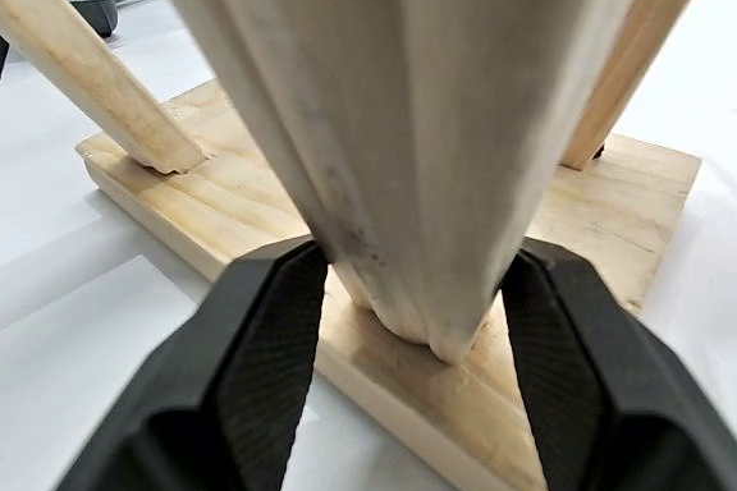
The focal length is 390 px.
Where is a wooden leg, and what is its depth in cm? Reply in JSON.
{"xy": [31, 14], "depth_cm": 13.1}
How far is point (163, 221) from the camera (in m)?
0.159
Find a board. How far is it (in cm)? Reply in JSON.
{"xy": [457, 414], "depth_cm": 9.5}
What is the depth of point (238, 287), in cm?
6.6
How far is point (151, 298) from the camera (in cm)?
15.5
